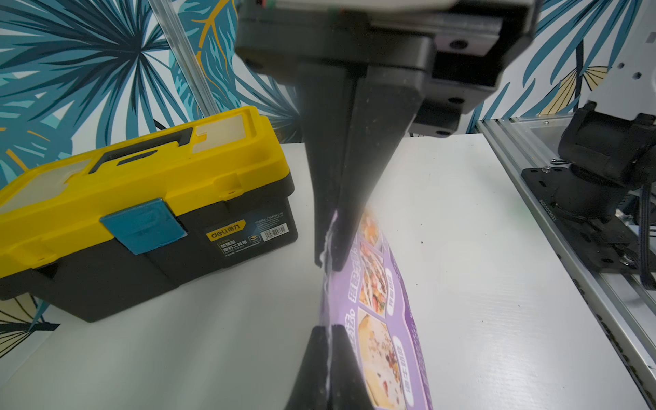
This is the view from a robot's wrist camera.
Looking through the camera, point [181, 236] is about 29.4 cm away.
Looking through the camera, point [450, 328] is about 26.6 cm away.
Looking through the camera, point [393, 103] is about 7.7 cm away.
Looking through the camera, point [185, 19] is about 55.9 cm away.
Looking through the camera, point [326, 225] is about 10.1 cm away.
Looking through the camera, point [174, 303] is about 34.5 cm away.
Relative to the camera, point [87, 306] sits at a depth of 31.5 cm.
